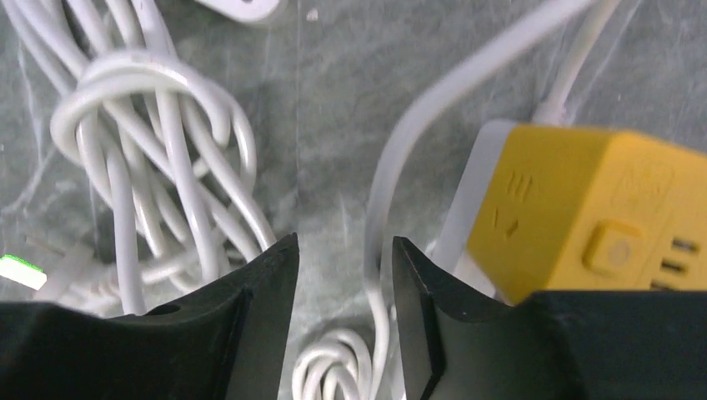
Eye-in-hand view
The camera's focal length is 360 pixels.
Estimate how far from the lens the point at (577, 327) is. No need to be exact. I'd estimate 31 mm.
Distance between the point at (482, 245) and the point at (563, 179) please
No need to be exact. Close to 47 mm.
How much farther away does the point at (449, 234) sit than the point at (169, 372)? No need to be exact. My estimate is 132 mm.
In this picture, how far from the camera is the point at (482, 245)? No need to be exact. Looks like 142 mm.
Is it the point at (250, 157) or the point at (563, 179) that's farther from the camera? Probably the point at (250, 157).
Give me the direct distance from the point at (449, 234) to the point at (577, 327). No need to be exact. ~159 mm
